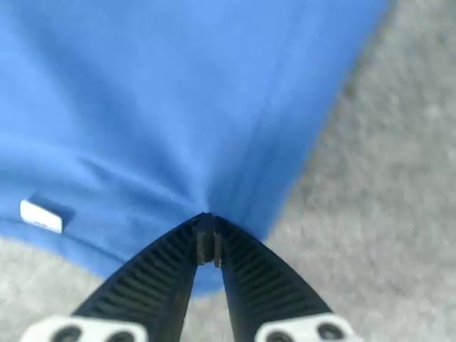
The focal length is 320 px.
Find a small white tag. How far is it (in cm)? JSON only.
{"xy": [35, 215], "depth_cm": 14.3}
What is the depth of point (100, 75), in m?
0.106
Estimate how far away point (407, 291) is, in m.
0.148
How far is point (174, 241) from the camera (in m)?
0.111
